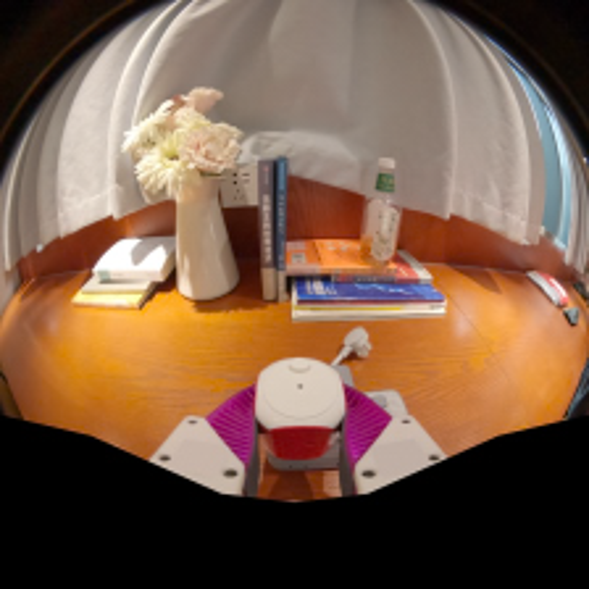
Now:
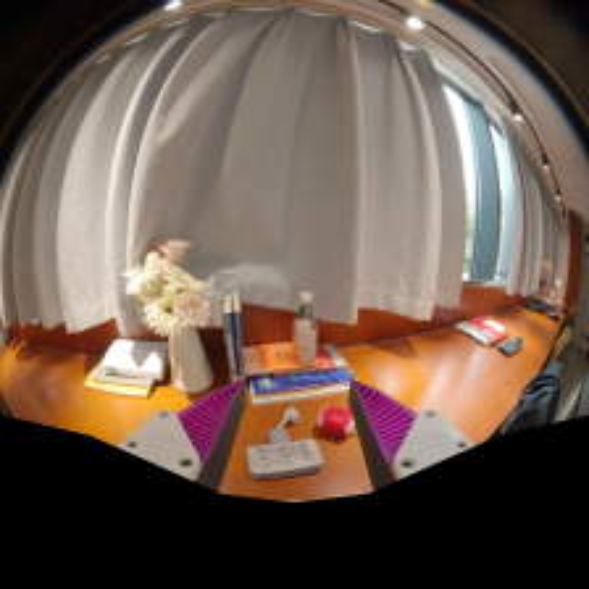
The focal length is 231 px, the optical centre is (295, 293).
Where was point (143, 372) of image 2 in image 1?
[139, 271]
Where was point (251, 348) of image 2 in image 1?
[297, 242]
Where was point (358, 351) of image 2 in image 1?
[437, 269]
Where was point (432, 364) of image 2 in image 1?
[516, 306]
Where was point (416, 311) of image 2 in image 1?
[511, 228]
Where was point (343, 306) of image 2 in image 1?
[435, 188]
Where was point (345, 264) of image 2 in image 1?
[437, 134]
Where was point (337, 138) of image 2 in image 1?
[405, 25]
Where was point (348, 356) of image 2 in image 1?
[426, 273]
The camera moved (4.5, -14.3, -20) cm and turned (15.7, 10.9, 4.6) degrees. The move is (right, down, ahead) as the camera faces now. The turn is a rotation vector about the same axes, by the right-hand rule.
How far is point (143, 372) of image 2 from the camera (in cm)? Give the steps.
In image 1: (139, 271)
Lens distortion: too large to triangulate
Depth ~ 52.0 cm
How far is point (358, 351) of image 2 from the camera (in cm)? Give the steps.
In image 1: (437, 269)
Lens distortion: too large to triangulate
Depth ~ 79.6 cm
